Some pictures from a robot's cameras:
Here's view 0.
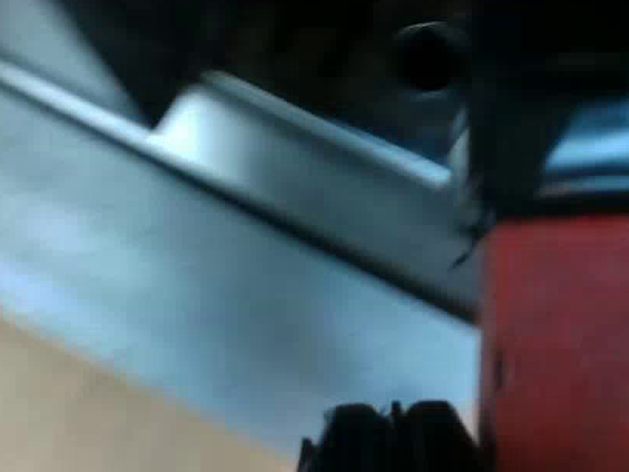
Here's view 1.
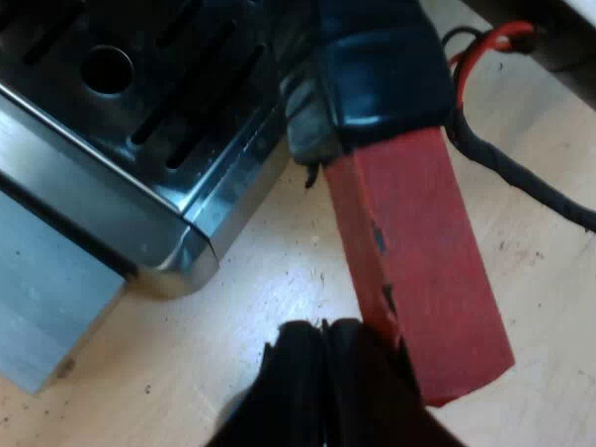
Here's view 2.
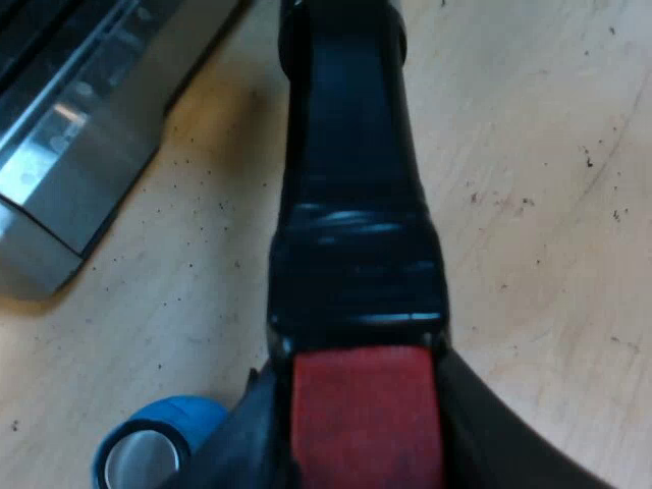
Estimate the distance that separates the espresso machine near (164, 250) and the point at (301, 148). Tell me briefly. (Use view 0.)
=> roughly 45 mm
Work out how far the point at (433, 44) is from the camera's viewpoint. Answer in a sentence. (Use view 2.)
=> I'd say 291 mm.
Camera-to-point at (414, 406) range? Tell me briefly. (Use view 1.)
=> Somewhere near 83 mm.
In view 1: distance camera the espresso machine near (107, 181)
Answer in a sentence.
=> It's 224 mm away.
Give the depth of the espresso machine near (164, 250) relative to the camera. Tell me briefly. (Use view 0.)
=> About 250 mm.
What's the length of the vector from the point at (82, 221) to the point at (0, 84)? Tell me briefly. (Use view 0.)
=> About 44 mm, straight-line.
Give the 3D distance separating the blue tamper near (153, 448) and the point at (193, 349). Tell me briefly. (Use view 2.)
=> About 78 mm.
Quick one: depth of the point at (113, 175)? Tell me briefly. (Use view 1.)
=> Around 225 mm.
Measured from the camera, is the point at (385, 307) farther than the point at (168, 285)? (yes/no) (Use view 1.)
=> No.
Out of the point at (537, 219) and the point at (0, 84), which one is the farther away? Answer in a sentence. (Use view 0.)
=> The point at (0, 84) is further away.
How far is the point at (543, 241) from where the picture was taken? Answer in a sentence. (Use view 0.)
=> I'd say 106 mm.
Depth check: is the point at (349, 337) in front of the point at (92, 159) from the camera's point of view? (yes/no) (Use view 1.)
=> Yes.
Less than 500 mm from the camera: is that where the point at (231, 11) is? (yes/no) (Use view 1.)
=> Yes.
